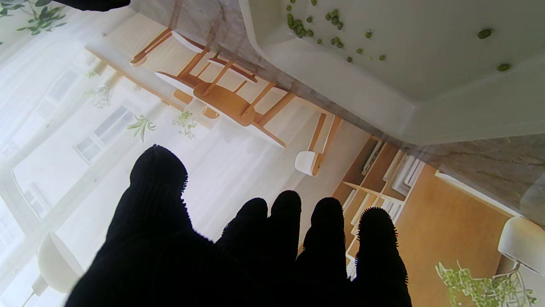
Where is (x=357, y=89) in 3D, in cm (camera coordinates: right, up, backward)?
(10.8, 7.9, -27.5)

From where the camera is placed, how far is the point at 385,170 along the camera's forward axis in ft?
1.440

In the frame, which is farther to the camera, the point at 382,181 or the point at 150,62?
the point at 150,62

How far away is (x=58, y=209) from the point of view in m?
0.489

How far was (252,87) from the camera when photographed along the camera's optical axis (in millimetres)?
548

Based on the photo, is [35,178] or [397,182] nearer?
[397,182]

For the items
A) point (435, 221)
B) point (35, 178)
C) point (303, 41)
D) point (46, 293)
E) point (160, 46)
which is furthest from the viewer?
point (160, 46)

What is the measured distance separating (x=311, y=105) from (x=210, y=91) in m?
0.239

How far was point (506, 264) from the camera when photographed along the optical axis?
1.175ft

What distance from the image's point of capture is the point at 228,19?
367 millimetres

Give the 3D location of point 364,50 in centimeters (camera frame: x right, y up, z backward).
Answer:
(9.8, 10.6, -23.1)

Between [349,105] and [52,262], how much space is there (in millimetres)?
607

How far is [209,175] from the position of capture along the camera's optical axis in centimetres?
47.1

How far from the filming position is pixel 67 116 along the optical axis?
60.7cm

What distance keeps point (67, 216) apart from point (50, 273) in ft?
0.351

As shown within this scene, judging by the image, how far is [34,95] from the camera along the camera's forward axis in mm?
635

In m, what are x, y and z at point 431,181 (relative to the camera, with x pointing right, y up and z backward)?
(0.302, -0.044, -0.422)

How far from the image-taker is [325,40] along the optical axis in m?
0.251

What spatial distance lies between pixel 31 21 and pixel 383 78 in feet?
3.441

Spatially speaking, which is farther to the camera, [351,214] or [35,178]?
[35,178]

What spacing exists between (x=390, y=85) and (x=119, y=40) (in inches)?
28.77

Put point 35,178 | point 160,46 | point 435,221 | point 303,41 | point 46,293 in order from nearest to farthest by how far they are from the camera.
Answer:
1. point 303,41
2. point 435,221
3. point 46,293
4. point 35,178
5. point 160,46

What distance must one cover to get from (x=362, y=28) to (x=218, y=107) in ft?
1.237
